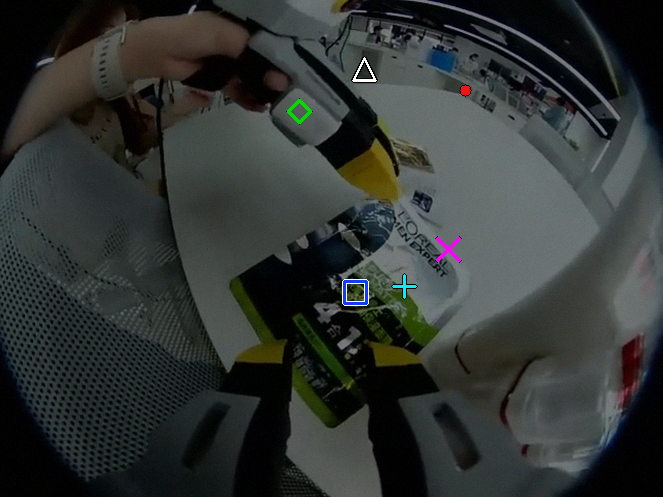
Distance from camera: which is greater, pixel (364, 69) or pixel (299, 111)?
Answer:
pixel (364, 69)
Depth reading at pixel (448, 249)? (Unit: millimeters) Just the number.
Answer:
172
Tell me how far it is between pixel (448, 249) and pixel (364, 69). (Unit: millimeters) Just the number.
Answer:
3852
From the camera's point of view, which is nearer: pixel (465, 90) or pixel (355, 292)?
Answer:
pixel (355, 292)
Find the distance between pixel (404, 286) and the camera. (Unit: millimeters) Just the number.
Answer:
146
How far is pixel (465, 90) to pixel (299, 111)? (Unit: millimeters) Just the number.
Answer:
3601
